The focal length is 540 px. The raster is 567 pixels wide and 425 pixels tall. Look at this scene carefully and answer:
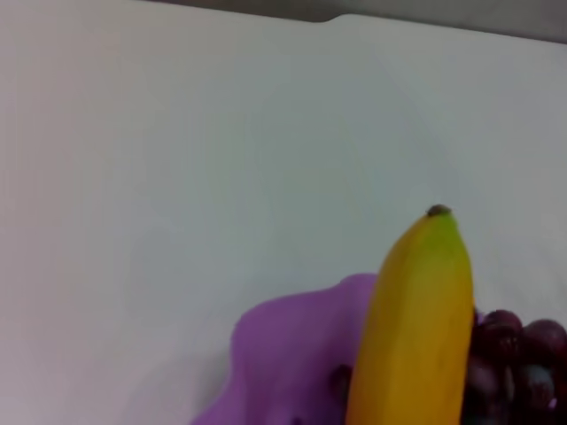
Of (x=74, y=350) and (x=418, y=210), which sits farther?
(x=418, y=210)

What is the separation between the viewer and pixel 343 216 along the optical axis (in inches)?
12.70

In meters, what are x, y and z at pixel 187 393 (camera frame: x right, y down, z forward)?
(-0.040, 0.079, 0.238)

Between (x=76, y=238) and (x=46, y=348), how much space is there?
0.188 feet

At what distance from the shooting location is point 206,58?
1.223 ft

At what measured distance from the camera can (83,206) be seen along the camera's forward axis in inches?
10.99

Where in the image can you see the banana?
[416, 328]

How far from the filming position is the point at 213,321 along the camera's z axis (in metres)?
0.261

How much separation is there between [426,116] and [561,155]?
12.7 cm

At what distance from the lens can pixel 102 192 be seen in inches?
11.31

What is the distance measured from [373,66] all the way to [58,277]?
0.936 feet

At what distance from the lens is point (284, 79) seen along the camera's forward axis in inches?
15.14

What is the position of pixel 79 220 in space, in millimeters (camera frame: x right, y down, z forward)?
(-100, 3, 274)

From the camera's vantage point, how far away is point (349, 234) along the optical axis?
315 mm

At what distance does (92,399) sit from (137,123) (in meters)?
0.162

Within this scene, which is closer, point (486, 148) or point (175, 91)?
point (175, 91)

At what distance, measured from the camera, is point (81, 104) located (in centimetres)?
31.9

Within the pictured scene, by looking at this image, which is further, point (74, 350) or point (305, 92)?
point (305, 92)

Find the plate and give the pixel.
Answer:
[283, 355]
